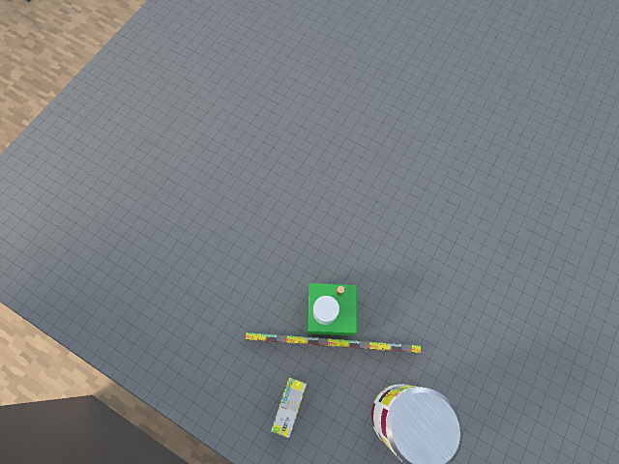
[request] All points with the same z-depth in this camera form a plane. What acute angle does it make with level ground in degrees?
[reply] 19°
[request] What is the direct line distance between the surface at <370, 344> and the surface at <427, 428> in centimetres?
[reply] 13 centimeters
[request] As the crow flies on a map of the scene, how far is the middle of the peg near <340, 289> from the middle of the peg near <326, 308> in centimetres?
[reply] 3 centimeters
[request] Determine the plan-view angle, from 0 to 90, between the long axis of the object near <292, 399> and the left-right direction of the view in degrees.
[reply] 71°
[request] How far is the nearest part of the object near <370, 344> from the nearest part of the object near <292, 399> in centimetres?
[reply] 4 centimeters
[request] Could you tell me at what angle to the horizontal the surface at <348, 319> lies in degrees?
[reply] 0°
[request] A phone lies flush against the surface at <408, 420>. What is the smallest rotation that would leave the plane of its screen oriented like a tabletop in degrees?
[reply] 0°
